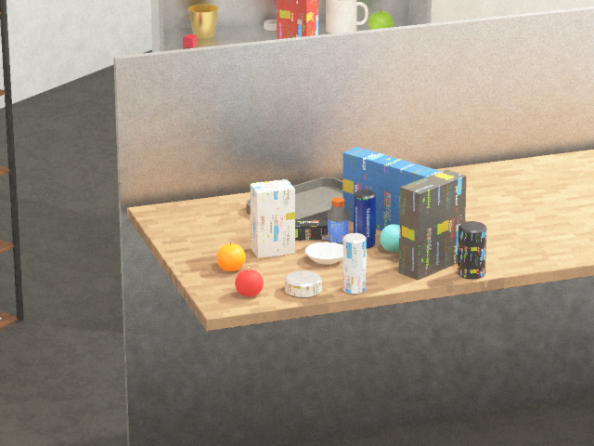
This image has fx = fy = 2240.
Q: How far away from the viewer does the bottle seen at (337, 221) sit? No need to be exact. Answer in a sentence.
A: Looking through the camera, the bottle seen at (337, 221) is about 18 feet away.
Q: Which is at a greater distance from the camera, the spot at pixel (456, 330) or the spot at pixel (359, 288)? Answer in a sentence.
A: Between the spot at pixel (359, 288) and the spot at pixel (456, 330), the one that lies farther from the camera is the spot at pixel (456, 330).
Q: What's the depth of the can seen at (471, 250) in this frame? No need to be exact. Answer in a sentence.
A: The picture puts the can seen at (471, 250) at a depth of 17 feet.
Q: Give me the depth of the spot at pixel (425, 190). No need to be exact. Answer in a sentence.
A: The spot at pixel (425, 190) has a depth from the camera of 17 feet.
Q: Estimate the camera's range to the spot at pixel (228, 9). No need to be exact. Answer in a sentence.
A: The distance between the lens and the spot at pixel (228, 9) is 22 feet.
